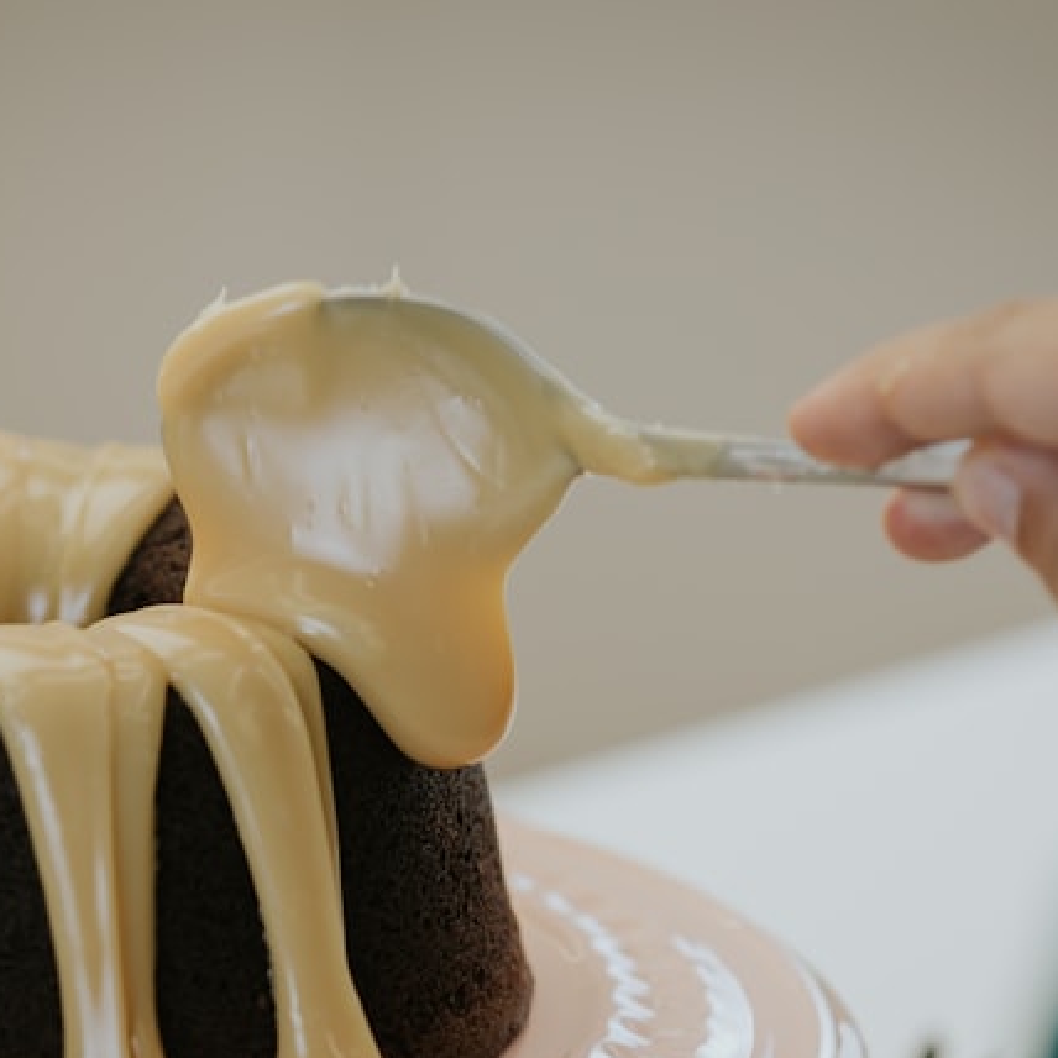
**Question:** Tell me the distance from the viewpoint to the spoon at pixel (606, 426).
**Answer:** 0.586 m

